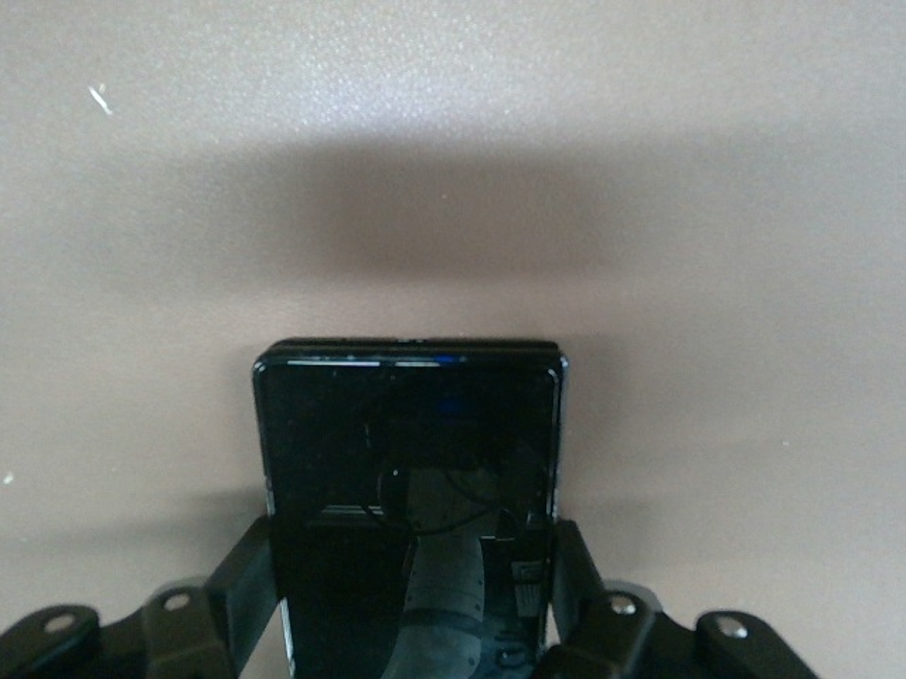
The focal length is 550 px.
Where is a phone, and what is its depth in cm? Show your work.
Position in the image: (411, 449)
Edges: (270, 508), (556, 510)
Apparent size = sqrt((556 - 270)^2 + (510 - 508)^2) = 286 px
Actual size ≈ 7.0 cm
Depth = focal length * actual size / apparent size = 550 * 7.0 / 286 = 13.5 cm
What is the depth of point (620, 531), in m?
0.152
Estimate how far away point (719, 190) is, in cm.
12.2
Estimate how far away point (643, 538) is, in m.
0.153
